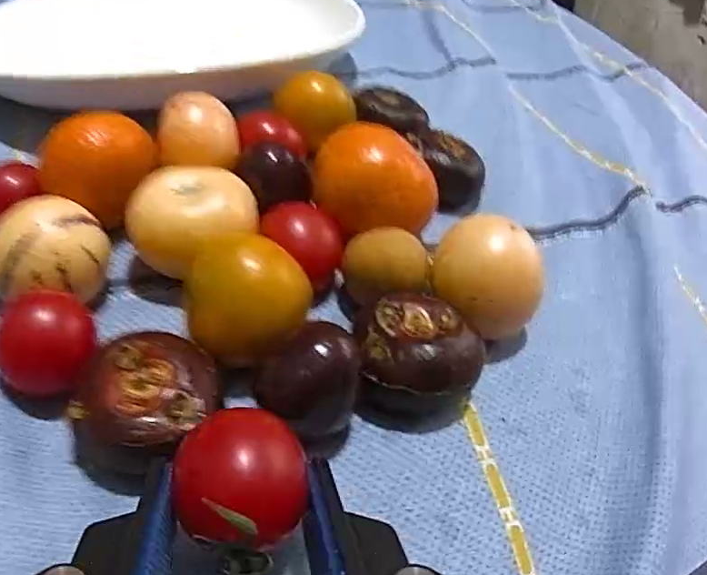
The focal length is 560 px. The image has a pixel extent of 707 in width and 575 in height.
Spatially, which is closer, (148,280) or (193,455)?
(193,455)

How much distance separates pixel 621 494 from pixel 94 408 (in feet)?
0.497

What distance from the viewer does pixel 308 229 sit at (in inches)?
7.12

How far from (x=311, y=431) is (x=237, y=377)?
0.034 metres

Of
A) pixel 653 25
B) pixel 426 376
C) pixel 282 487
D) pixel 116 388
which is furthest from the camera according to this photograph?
pixel 653 25

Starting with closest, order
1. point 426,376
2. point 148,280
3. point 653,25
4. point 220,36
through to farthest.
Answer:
point 426,376 → point 148,280 → point 220,36 → point 653,25

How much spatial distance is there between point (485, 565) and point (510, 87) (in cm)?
31.2

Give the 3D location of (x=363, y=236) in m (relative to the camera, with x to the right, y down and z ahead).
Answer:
(0.003, -0.017, 0.182)

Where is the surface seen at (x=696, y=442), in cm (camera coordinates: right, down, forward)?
(12.4, 4.9, 16.5)

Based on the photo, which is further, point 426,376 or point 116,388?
point 426,376

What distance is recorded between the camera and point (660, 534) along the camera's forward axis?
0.449ft

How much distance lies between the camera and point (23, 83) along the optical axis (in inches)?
8.48

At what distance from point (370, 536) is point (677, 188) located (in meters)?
0.315

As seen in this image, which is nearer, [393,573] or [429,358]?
[393,573]

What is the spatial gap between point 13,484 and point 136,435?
40mm

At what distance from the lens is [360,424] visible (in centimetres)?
15.6

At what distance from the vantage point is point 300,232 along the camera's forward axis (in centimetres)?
17.9

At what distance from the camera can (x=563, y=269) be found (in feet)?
0.741

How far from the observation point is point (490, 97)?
33.3 cm

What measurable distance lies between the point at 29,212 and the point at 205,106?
0.079 meters

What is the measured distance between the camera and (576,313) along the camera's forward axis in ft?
0.680

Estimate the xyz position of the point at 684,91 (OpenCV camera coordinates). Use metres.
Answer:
(1.002, -0.582, 1.371)

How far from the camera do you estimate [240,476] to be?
0.099 metres
